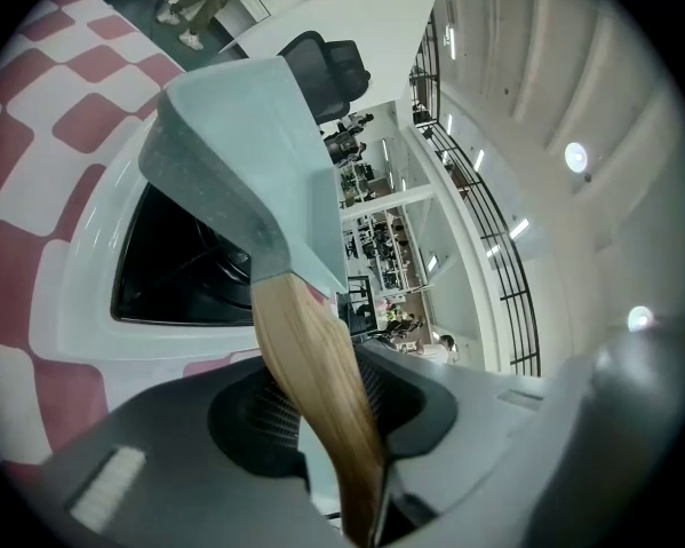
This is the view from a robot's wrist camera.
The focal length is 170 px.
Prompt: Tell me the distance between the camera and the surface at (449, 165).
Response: 3.70 m

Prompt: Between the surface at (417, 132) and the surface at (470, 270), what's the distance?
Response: 3.94 m

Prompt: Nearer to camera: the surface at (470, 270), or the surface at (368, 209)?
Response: The surface at (470, 270)

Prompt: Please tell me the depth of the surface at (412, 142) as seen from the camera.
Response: 3.81 m

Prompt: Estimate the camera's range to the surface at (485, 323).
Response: 2.61 m

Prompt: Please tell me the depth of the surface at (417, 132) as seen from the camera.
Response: 3.72 m

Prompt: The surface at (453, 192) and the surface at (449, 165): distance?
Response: 1.34 m

